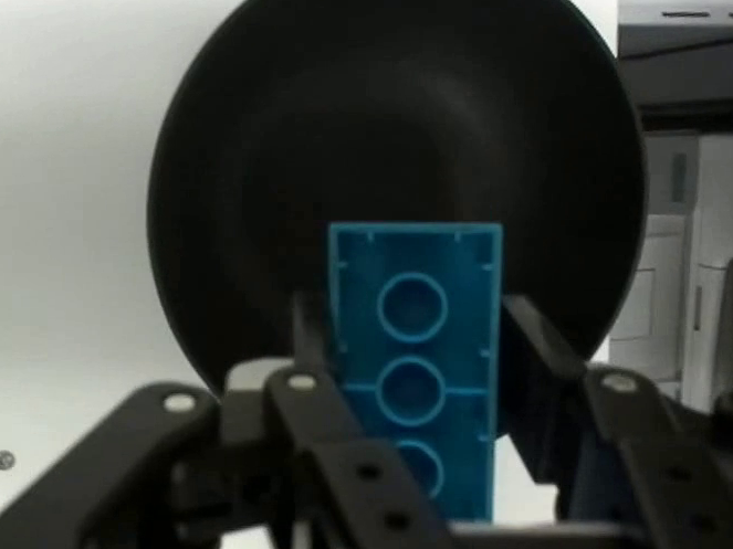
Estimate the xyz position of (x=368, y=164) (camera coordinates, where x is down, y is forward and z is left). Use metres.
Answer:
(-0.042, 0.314, 0.000)

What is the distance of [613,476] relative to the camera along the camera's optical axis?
109mm

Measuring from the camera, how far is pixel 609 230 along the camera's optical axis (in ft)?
0.989

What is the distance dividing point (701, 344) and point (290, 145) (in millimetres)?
881

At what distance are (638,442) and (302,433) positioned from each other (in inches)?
1.69

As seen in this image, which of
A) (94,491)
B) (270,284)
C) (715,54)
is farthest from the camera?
(715,54)

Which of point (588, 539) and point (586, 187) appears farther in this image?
point (586, 187)

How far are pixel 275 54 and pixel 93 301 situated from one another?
114 mm

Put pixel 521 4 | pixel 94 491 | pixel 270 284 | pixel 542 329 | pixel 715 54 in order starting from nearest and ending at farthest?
pixel 94 491, pixel 542 329, pixel 521 4, pixel 270 284, pixel 715 54

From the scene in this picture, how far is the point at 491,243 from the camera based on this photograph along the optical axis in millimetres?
162

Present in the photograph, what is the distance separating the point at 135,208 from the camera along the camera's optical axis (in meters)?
0.300

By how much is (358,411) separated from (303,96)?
16.4 centimetres

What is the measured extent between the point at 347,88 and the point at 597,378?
0.195 metres

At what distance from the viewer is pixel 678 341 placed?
1096mm

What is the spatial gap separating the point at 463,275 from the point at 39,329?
19.4 cm

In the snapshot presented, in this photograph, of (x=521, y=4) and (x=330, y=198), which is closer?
(x=521, y=4)

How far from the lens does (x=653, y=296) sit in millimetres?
1075

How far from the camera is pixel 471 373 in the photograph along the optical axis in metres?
0.164

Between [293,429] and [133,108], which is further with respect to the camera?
[133,108]

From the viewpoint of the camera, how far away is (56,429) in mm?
301

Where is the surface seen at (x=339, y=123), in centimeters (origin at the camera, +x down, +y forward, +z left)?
(-5.7, 30.8, 1.1)

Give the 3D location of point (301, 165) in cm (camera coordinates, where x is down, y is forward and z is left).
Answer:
(-4.1, 30.7, 2.5)

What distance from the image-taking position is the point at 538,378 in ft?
0.487
